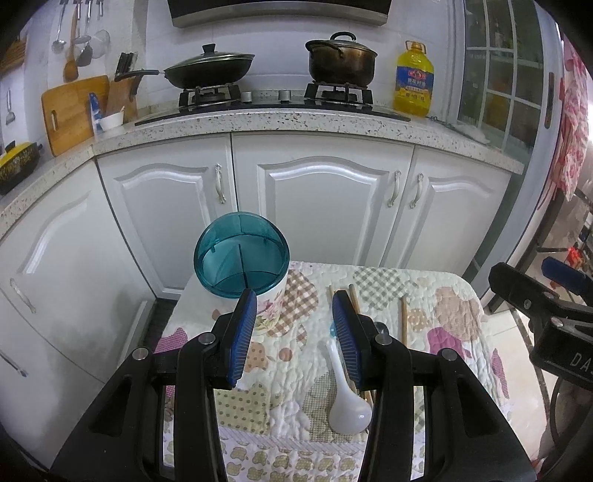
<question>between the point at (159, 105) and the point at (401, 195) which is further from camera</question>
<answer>point at (159, 105)</answer>
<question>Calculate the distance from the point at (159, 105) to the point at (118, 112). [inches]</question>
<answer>12.0</answer>
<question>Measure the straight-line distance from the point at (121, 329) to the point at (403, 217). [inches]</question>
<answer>39.6</answer>
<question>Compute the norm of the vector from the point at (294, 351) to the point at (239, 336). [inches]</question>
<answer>9.8</answer>
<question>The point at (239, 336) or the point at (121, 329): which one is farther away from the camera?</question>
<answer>point at (121, 329)</answer>
